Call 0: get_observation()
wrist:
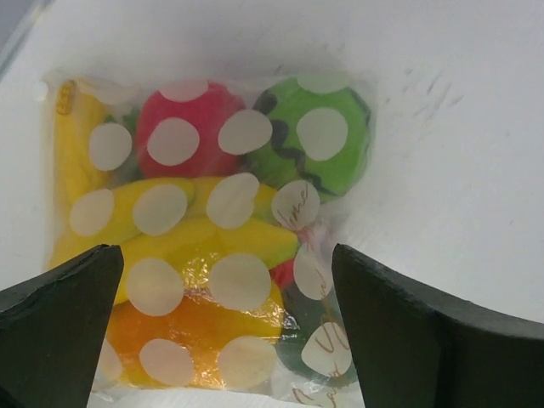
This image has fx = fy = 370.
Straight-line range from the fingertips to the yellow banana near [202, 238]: 5.1 cm.
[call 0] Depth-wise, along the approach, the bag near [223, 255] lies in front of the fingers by 2.5 cm.
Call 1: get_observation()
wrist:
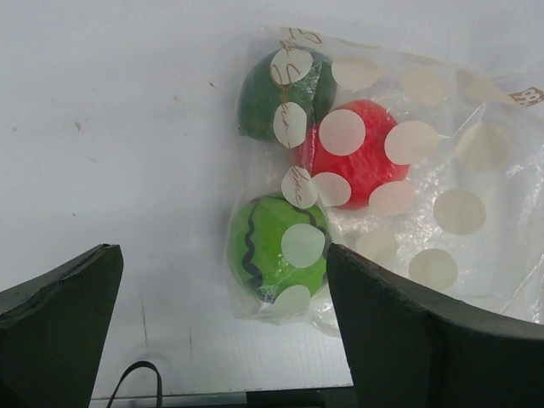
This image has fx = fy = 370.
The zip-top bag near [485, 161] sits 23.1 cm from the camera.
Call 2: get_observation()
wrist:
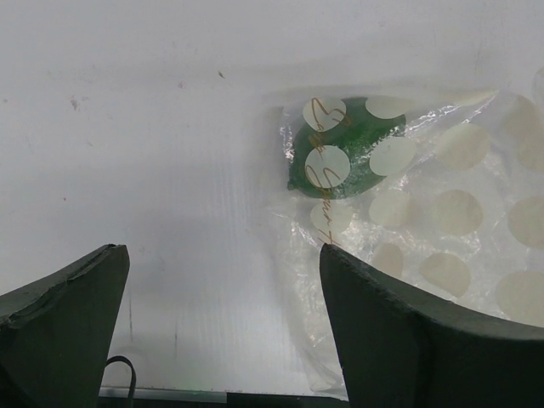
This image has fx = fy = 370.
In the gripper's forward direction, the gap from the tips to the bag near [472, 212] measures 8.6 cm.
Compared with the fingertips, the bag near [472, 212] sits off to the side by 18.4 cm right.
